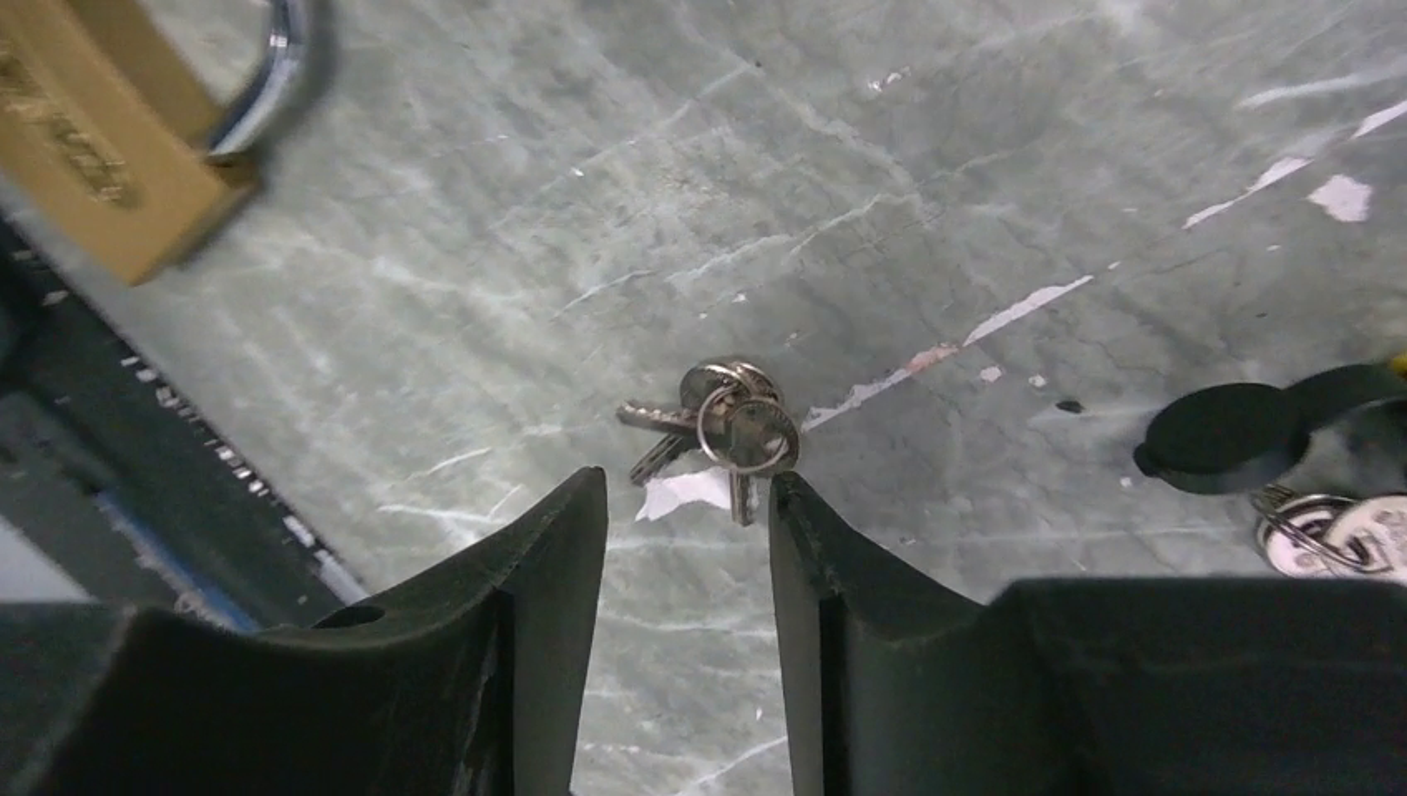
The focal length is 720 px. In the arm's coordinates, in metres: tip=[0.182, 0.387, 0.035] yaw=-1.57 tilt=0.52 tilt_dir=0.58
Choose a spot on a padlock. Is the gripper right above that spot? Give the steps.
Padlock: at (125, 150)
Where the gripper would land: (711, 449)
Gap right in the picture: about -0.129 m
Gap up in the picture: about 0.063 m
Picture right, in the arm's axes = (cos(yaw), sin(yaw)) = (cos(-1.57), sin(-1.57)) = (0.001, -1.000)
Picture up, in the arm's axes = (-sin(yaw), cos(yaw)) = (1.000, 0.001)
Move = gap right * picture right + gap up * picture up = -0.129 * (0.001, -1.000) + 0.063 * (1.000, 0.001) = (0.063, 0.129) m
Goal = tip + move = (0.182, 0.387) + (0.063, 0.129) = (0.245, 0.516) m
Distance to move = sqrt(0.063^2 + 0.129^2) = 0.144 m
Lined up (within 0.02 m)? 0.144 >= 0.02, so no
